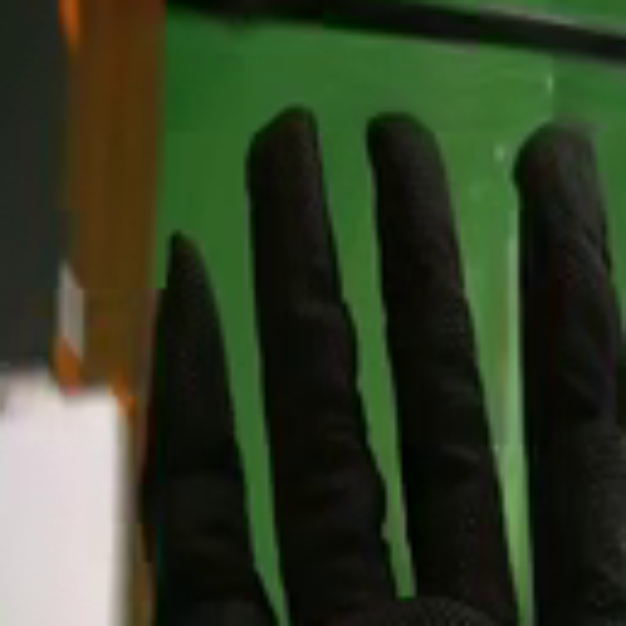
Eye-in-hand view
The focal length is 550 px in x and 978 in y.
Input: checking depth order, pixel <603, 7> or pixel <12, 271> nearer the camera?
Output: pixel <12, 271>
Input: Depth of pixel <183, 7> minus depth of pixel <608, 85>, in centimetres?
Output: -80.2 cm
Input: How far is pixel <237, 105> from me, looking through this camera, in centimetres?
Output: 130.8 cm
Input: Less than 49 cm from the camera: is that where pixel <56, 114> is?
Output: yes
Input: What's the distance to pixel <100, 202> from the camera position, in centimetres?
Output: 35.9 cm
